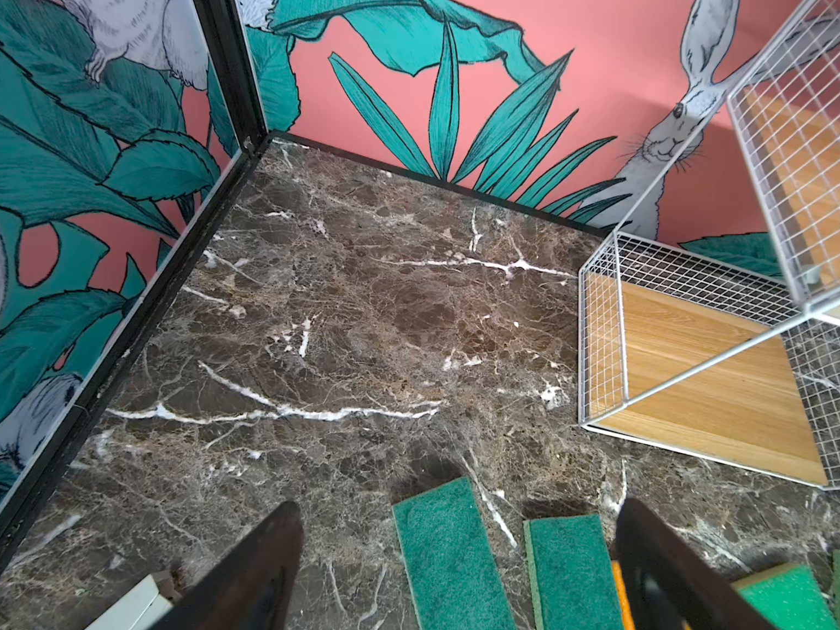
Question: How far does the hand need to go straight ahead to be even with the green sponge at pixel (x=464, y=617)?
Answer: 0.094 m.

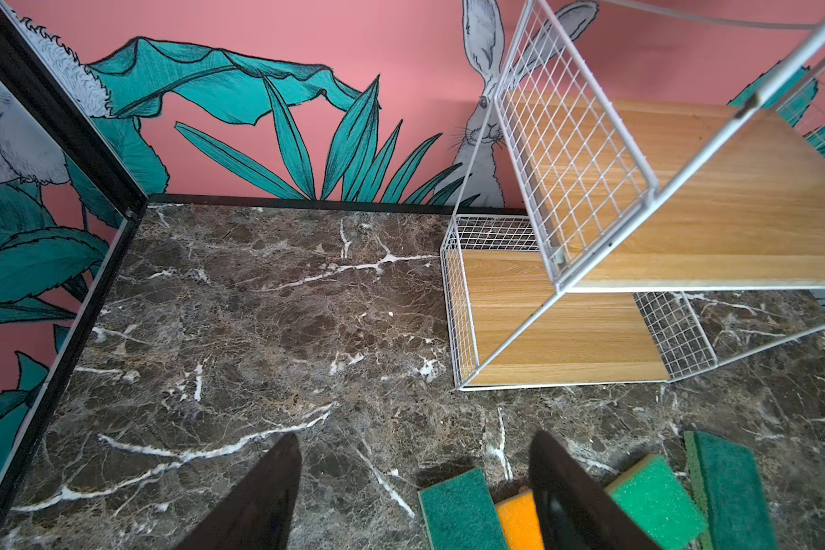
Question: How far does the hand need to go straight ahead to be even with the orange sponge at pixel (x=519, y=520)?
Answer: 0.113 m.

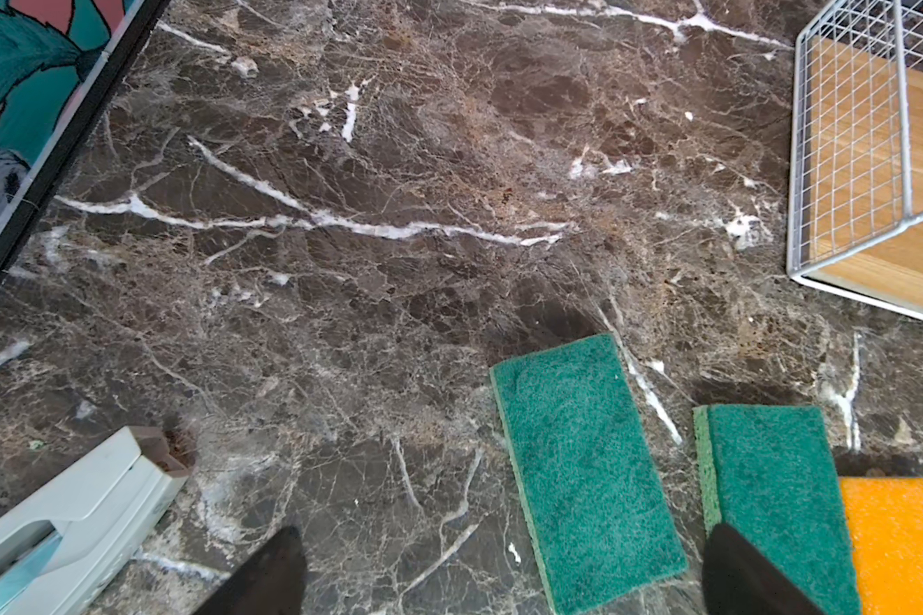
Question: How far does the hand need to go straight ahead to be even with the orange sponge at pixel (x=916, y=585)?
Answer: 0.090 m.

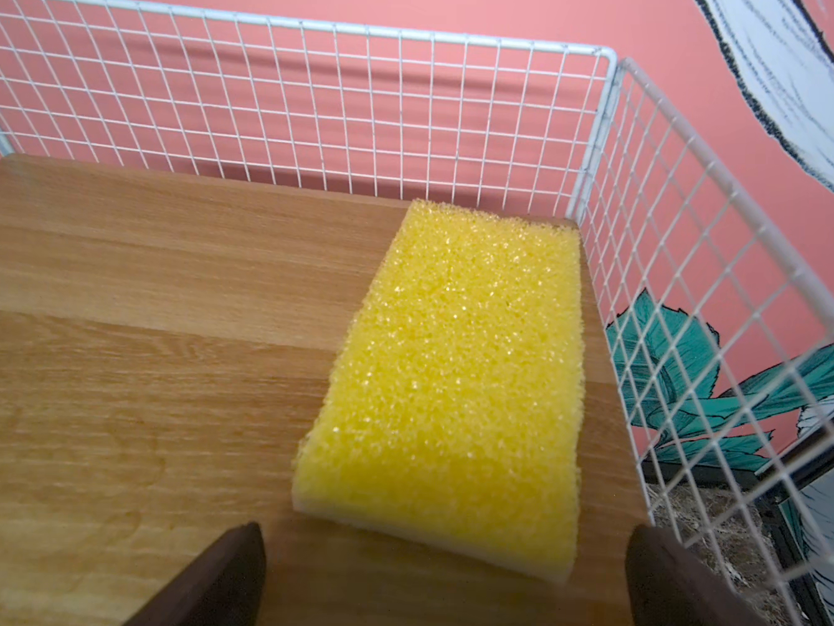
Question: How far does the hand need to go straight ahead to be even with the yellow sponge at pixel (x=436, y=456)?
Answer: 0.012 m.

